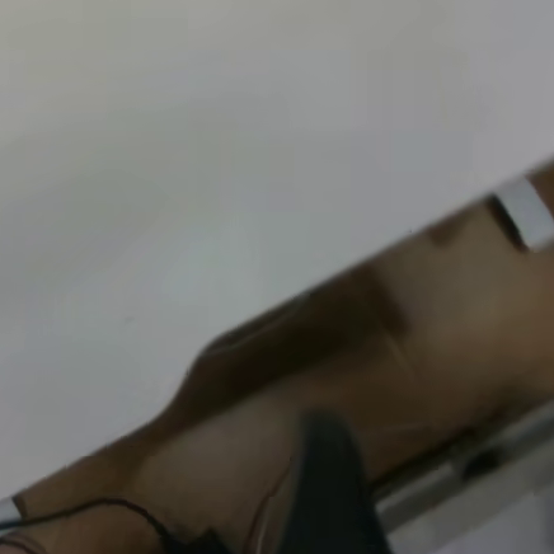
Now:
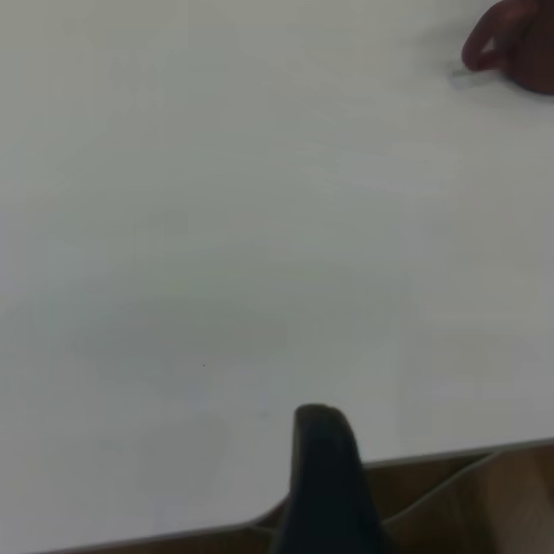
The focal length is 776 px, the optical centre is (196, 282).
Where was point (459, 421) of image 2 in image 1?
[322, 247]
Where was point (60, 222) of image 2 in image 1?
out of view
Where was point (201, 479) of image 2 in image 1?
[95, 396]
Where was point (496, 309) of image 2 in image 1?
[327, 120]
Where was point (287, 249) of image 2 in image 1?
[102, 126]
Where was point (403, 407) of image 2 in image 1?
[267, 253]
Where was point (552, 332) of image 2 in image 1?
[386, 125]
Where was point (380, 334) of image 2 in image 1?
[224, 186]
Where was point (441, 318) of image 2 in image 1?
[278, 148]
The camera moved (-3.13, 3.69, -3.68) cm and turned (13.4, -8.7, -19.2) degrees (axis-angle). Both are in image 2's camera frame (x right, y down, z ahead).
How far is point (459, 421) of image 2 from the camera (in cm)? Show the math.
Same point in image 1: (322, 247)
Lens distortion: small
With the camera's turn undone = (322, 247) rotated by (-13.4, 8.7, 19.2) degrees = (423, 497)
Parallax in y = 497 − 421 = 76 px
Pixels from centre = 497 − 282 = 215 px
Depth = (focal length × move down − pixels from centre × move ahead) / parallax = (776 × 3.69 − 215 × (-3.68)) / 76 = (2863.44 − (-791.2)) / 76 = 3654.64 / 76 = 48.1 cm
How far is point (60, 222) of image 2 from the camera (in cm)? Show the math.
Same point in image 1: out of view, so can't triangulate
Estimated depth ≈ 53.6 cm
